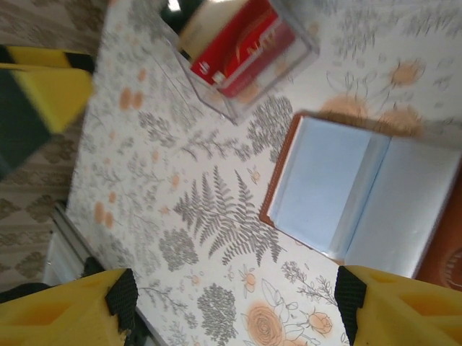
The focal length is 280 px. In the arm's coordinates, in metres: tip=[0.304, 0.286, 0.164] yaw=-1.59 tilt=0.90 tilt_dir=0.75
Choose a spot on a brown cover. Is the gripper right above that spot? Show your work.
Brown cover: pixel (442, 264)
Spot straight below the gripper: (365, 244)
Error right in the image ≈ 0.043 m
Error up in the image ≈ -0.011 m
Image right, in the arm's axes = (cos(yaw), sin(yaw)) = (cos(-1.59), sin(-1.59)) = (-0.019, -1.000)
Image up, in the arm's axes = (-sin(yaw), cos(yaw)) = (1.000, -0.019)
Move = error right × image right + error up × image up = 0.043 × (-0.019, -1.000) + (-0.011) × (1.000, -0.019) = (-0.012, -0.043) m
Goal = tip + move = (0.304, 0.286) + (-0.012, -0.043) = (0.292, 0.243) m
Length of the move = √((-0.012)² + (-0.043)²) = 0.045 m
Lined up (within 0.02 m)? 0.045 ≥ 0.02, so no
